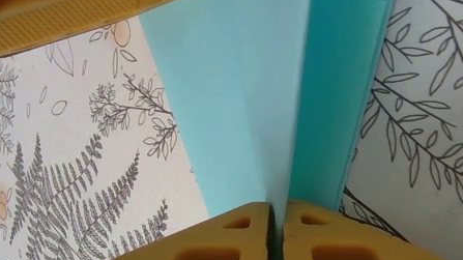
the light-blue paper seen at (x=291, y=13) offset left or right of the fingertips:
right: 0.003 meters
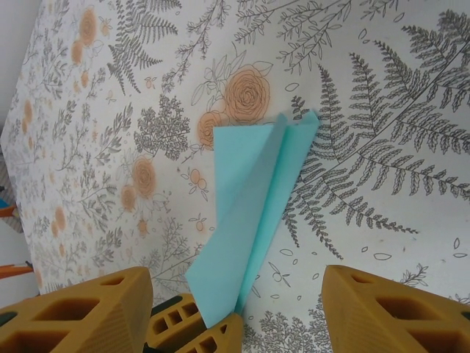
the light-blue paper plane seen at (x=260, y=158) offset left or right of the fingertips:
right: 0.014 meters
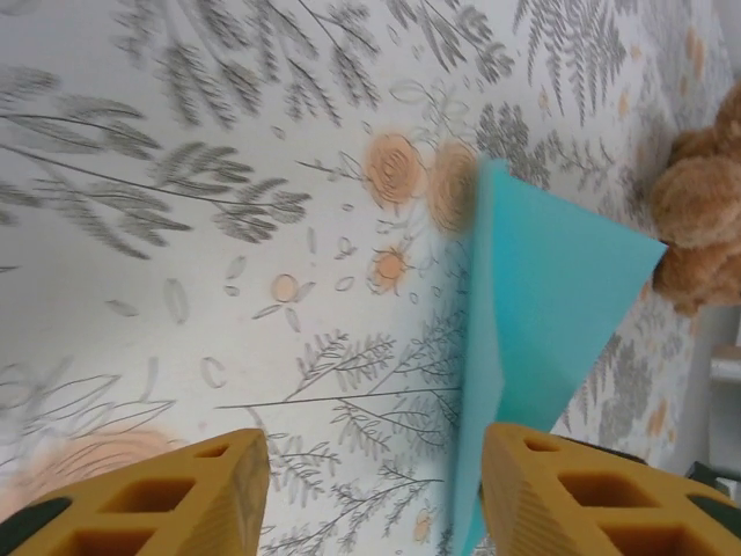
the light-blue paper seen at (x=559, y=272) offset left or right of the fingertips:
right: 0.076 meters
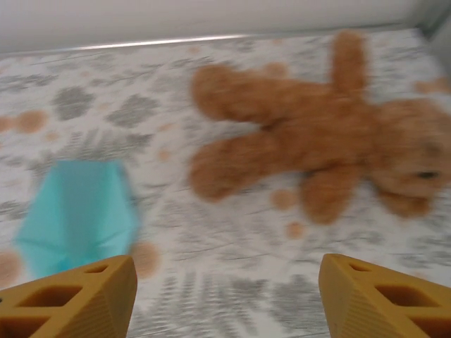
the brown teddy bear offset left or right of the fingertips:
right: 0.102 meters
